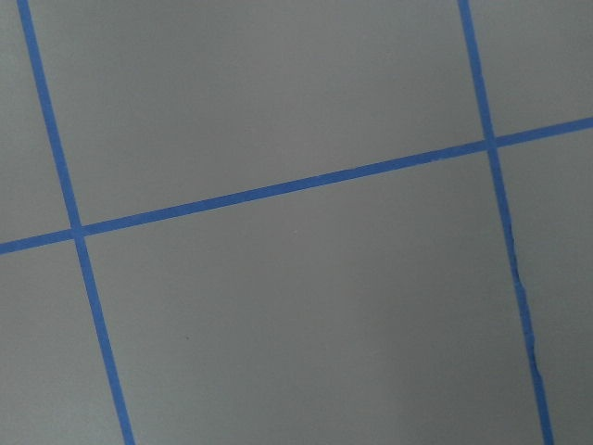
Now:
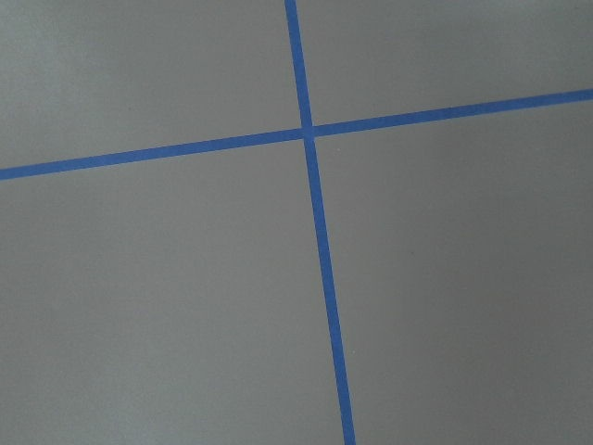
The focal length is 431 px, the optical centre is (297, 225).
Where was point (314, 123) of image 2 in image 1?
[83, 223]
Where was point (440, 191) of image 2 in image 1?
[208, 278]
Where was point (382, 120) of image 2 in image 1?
[146, 215]
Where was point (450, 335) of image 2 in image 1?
[229, 408]
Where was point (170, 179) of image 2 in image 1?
out of view
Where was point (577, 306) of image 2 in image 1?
[343, 373]
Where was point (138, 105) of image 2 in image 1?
out of view
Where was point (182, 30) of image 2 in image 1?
out of view
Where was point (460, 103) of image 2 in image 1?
[220, 194]
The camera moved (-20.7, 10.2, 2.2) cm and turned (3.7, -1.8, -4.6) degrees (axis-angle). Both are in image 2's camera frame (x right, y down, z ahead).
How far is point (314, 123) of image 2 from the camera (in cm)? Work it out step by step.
Match in image 1: (83, 223)
Lens distortion: small
Without the rotation = (83, 223) rotated by (-3.7, 1.8, 4.6) degrees = (99, 234)
Disparity in x = 99 - 314 = -215 px
Pixels from centre = 99 - 297 = -198 px
Depth = (focal length * move right - pixels from centre * move ahead) / disparity = (431 * (-20.7) - (-198) * 2.2) / (-215) = (-8921.7 - (-435.6)) / (-215) = -8486.1 / (-215) = 39.5 cm
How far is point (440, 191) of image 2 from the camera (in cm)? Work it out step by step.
Match in image 1: (208, 278)
Lens distortion: small
Without the rotation = (208, 278) rotated by (-3.7, 1.8, 4.6) degrees = (216, 299)
Disparity in x = 216 - 440 = -224 px
Pixels from centre = 216 - 297 = -81 px
Depth = (focal length * move right - pixels from centre * move ahead) / disparity = (431 * (-20.7) - (-81) * 2.2) / (-224) = (-8921.7 - (-178.2)) / (-224) = -8743.5 / (-224) = 39.0 cm
